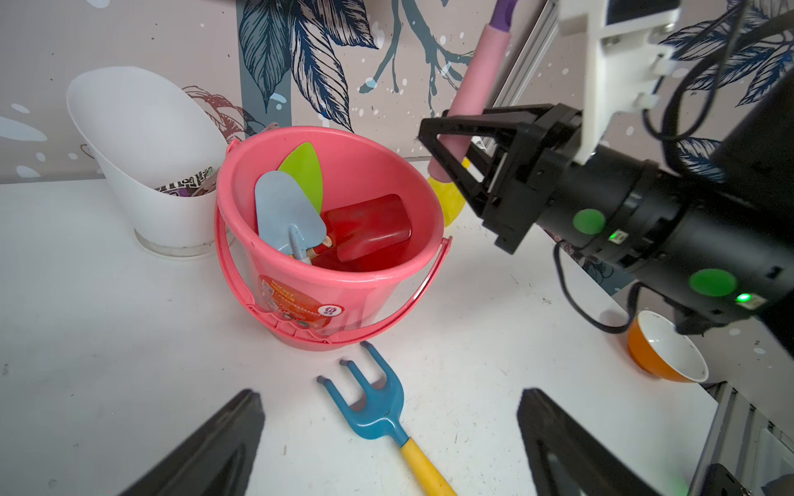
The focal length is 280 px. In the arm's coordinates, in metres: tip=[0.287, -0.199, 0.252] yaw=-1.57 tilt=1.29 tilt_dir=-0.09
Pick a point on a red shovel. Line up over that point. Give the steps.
Red shovel: at (369, 232)
Where the gripper would land: (313, 495)
Error right in the image ≈ 0.009 m
Error up in the image ≈ 0.209 m
Image right, in the arm's axes = (cos(yaw), sin(yaw)) = (cos(-1.57), sin(-1.57)) = (0.001, -1.000)
Image up, in the arm's axes = (-sin(yaw), cos(yaw)) = (1.000, 0.001)
Move = error right * image right + error up * image up = 0.009 * (0.001, -1.000) + 0.209 * (1.000, 0.001) = (0.209, -0.009) m
Target = tip + move = (0.287, -0.199) + (0.209, -0.009) = (0.496, -0.208) m
Distance to move = sqrt(0.209^2 + (-0.009)^2) = 0.209 m
Already lined up (within 0.02 m)? 0.209 >= 0.02, so no
